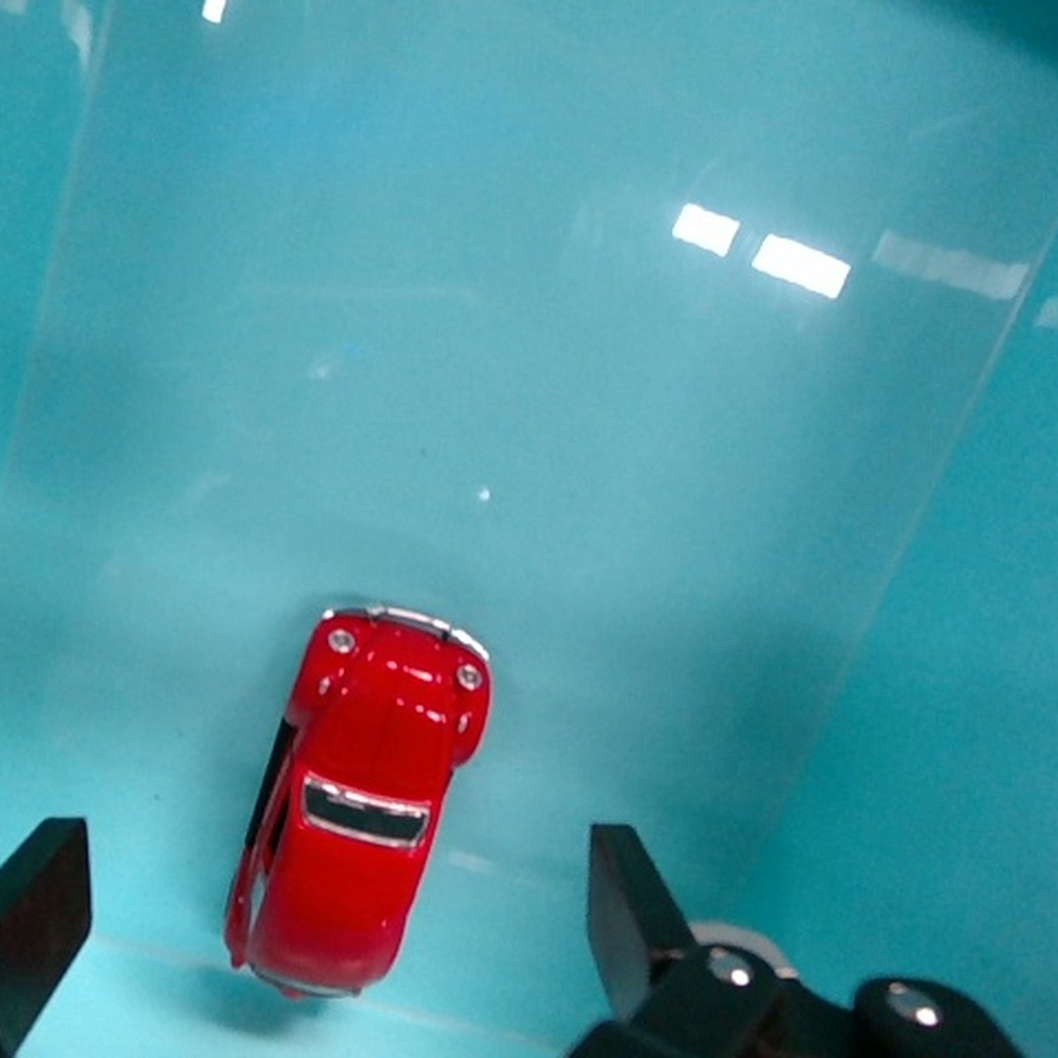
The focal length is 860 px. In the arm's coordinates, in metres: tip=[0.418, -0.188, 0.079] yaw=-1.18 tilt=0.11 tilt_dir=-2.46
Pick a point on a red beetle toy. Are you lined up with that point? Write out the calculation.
Red beetle toy: at (360, 796)
Spot straight below the gripper: (348, 768)
Offset right in the picture ≈ 0.003 m
Offset up in the picture ≈ -0.007 m
Picture right, in the arm's axes = (cos(yaw), sin(yaw)) = (cos(-1.18), sin(-1.18)) = (0.381, -0.925)
Picture up, in the arm's axes = (-sin(yaw), cos(yaw)) = (0.925, 0.381)
Move = offset right * picture right + offset up * picture up = 0.003 * (0.381, -0.925) + (-0.007) * (0.925, 0.381) = (-0.005, -0.005) m
Goal = tip + move = (0.418, -0.188) + (-0.005, -0.005) = (0.413, -0.193) m
Distance to move = sqrt((-0.005)^2 + (-0.005)^2) = 0.007 m
Lined up (within 0.02 m)? 0.007 < 0.02, so yes
